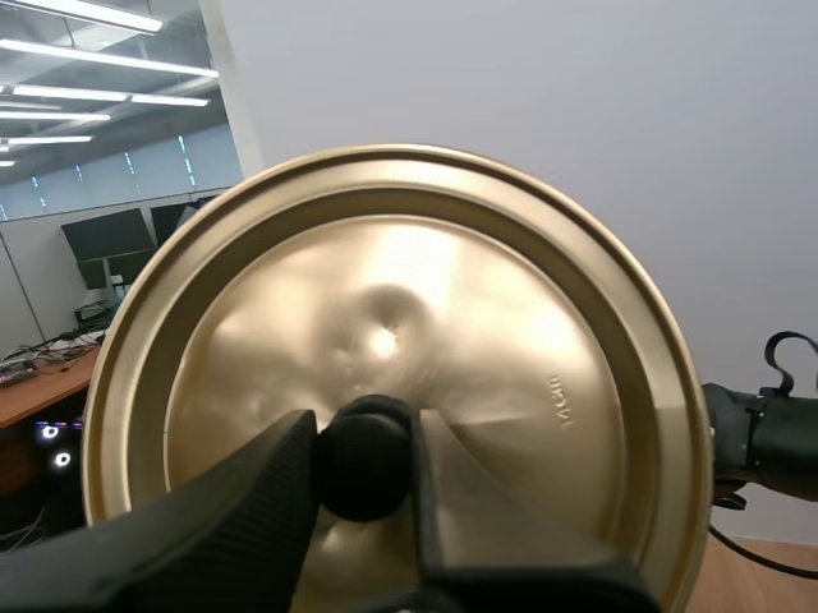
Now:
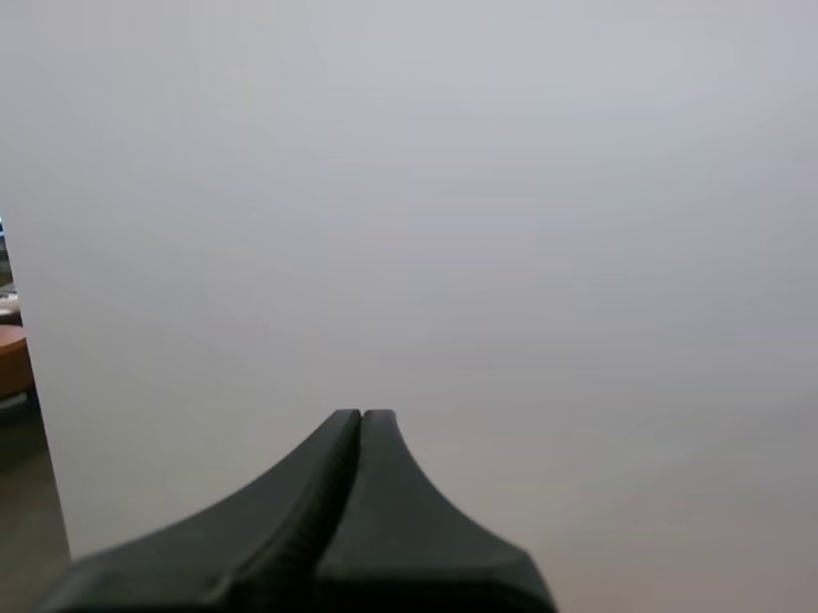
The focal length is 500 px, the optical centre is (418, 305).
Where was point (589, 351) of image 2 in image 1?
[740, 299]
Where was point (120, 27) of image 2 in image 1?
[355, 122]
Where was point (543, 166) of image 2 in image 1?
[679, 158]
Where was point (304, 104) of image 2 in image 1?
[484, 147]
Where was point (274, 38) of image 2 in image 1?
[457, 106]
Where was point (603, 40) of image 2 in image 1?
[719, 47]
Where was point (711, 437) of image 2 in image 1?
out of view
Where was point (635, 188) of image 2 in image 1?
[765, 160]
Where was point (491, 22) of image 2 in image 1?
[620, 57]
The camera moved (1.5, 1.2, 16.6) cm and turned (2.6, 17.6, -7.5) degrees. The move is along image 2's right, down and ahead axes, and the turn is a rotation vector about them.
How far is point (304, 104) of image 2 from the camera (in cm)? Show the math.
In image 1: (484, 147)
Lens distortion: small
With the camera's turn undone = (484, 147) rotated by (-2.6, -17.6, 7.5) degrees = (348, 171)
Parallax in y = 171 − 104 = 67 px
Pixels from centre = 171 − 305 = -134 px
Depth = (focal length × move down − pixels from centre × move ahead) ÷ parallax = (500 × 1.2 − (-134) × 16.6) ÷ 67 = (600 − (-2224.4)) ÷ 67 = 2824.4 ÷ 67 = 42.2 cm
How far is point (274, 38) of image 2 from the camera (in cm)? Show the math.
In image 1: (457, 106)
Lens distortion: small
With the camera's turn undone = (457, 106) rotated by (-2.6, -17.6, 7.5) degrees = (327, 126)
Parallax in y = 126 − 38 = 88 px
Pixels from centre = 126 − 305 = -179 px
Depth = (focal length × move down − pixels from centre × move ahead) ÷ parallax = (500 × 1.2 − (-179) × 16.6) ÷ 88 = (600 − (-2971.4)) ÷ 88 = 3571.4 ÷ 88 = 40.6 cm
